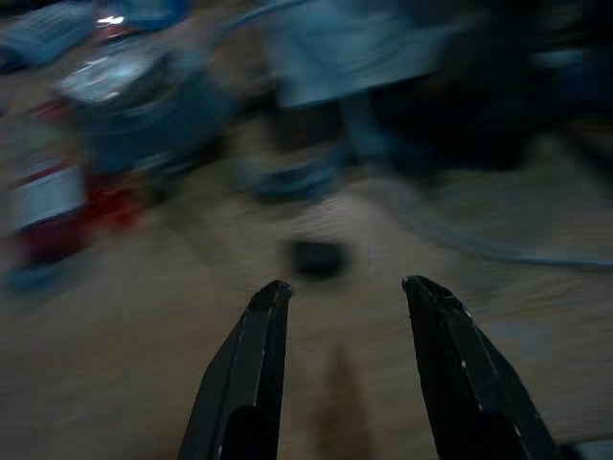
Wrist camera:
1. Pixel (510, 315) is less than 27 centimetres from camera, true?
yes
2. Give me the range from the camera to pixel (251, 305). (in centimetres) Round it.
about 9 centimetres
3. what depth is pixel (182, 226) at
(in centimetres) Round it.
about 22 centimetres
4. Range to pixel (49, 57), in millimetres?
about 378 millimetres
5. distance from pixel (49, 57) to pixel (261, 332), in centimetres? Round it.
about 43 centimetres
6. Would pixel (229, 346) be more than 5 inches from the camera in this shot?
no
